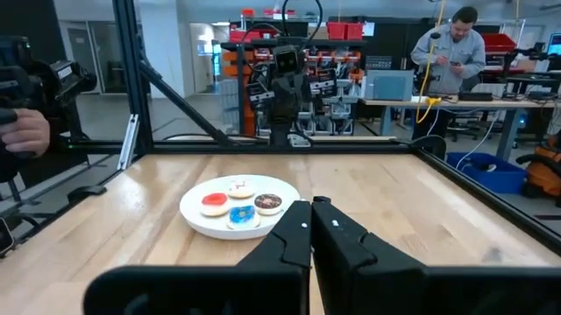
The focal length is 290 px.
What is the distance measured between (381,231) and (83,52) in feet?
16.744

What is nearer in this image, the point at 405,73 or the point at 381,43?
the point at 405,73

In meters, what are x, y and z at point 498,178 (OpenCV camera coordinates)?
(1.708, 0.162, 2.217)

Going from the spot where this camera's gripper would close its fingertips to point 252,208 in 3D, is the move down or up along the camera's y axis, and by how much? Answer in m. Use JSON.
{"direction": "down", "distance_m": 0.058}

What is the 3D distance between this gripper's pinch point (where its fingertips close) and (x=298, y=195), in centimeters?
36.6

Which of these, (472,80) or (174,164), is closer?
(174,164)

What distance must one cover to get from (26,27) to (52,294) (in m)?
2.745

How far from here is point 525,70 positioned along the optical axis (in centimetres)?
279.4

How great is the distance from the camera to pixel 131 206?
46.3 cm

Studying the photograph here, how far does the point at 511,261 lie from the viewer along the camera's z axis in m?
0.350

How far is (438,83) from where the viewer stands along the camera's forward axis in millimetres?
2360

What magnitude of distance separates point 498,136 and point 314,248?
4305mm

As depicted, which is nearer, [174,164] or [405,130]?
[174,164]

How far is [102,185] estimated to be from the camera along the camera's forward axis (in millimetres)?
536

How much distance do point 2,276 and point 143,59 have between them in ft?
1.655

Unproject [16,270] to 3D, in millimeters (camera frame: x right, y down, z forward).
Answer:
(-302, 128, 320)

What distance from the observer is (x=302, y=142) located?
75.4 centimetres

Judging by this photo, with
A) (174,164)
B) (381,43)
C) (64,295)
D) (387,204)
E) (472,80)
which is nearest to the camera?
(64,295)

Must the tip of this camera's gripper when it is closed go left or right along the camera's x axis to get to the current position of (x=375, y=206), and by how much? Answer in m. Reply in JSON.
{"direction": "right", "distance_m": 0.149}

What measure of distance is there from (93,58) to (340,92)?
3960 mm

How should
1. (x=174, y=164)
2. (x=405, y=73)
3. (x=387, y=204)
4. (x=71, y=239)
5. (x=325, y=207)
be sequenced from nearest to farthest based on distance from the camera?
(x=325, y=207) → (x=71, y=239) → (x=387, y=204) → (x=174, y=164) → (x=405, y=73)

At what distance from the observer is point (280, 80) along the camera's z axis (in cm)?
55.2

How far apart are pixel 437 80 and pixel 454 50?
0.252 m

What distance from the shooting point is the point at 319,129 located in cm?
227.7

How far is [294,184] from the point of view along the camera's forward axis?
0.560 meters

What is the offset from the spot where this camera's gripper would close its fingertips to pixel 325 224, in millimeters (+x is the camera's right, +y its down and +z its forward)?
(2, 0, -28)

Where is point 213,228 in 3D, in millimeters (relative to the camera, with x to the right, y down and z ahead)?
(-92, 95, 380)
